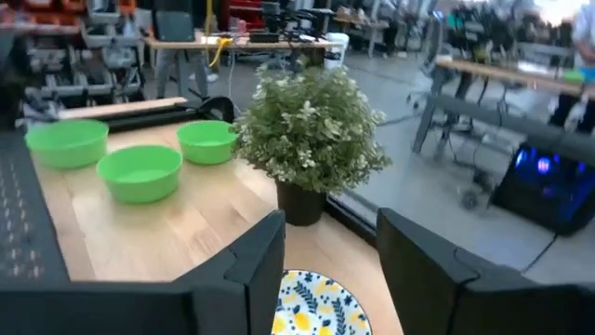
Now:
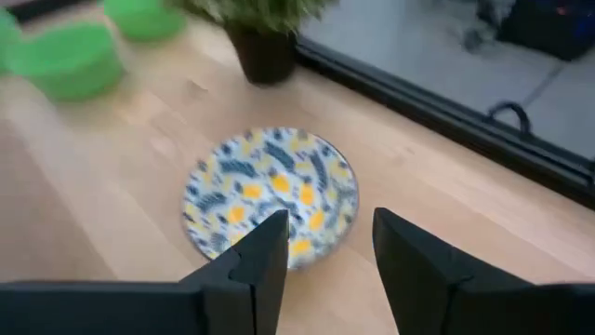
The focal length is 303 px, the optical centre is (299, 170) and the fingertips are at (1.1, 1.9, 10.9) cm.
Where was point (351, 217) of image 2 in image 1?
out of view
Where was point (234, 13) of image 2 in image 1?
[293, 178]
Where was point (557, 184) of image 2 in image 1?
out of view
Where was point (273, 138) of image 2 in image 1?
[304, 279]
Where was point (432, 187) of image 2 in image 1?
out of view
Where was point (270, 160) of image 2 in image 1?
[297, 298]
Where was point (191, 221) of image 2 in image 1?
out of view
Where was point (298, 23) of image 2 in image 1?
[337, 191]
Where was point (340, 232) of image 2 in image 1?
out of view
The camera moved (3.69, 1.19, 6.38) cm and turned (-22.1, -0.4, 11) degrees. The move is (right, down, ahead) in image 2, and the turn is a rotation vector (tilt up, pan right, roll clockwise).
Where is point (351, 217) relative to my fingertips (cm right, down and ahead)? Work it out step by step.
Same point in image 1: out of view, so can't triangulate
Depth by eye ≈ 19.5 cm
Right of the camera = (x - centre x) * depth / focal length = (351 - 299) * 19.5 / 303 = 3.3 cm
Down from the camera = (y - centre y) * depth / focal length = (217 - 170) * 19.5 / 303 = 3.0 cm
From the fingertips = (right, down, depth) - fingertips = (3.3, 3.0, 19.5) - (1.1, 1.9, 10.9) = (2.2, 1.1, 8.6) cm
Between the fingers? no
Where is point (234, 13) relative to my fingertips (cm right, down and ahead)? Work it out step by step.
Same point in image 1: (293, 178)
Lens distortion: small
Without the rotation = (293, 178) rotated by (22.1, 0.4, -11) degrees = (285, 58)
Disparity in x = 285 - 234 = 51 px
Pixels from centre = 285 - 299 = -14 px
Depth = (focal length * move right - pixels from centre * move ahead) / disparity = (303 * 3.69 - (-14) * 6.38) / 51 = (1118.07 - (-89.32)) / 51 = 1207.39 / 51 = 23.7 cm
Right of the camera = (x - centre x) * depth / focal length = (234 - 299) * 23.7 / 303 = -5.1 cm
Down from the camera = (y - centre y) * depth / focal length = (13 - 170) * 23.7 / 303 = -12.3 cm
From the fingertips = (right, down, depth) - fingertips = (-5.1, -12.3, 23.7) - (1.1, 1.9, 10.9) = (-6.2, -14.2, 12.8) cm
Between the fingers? no
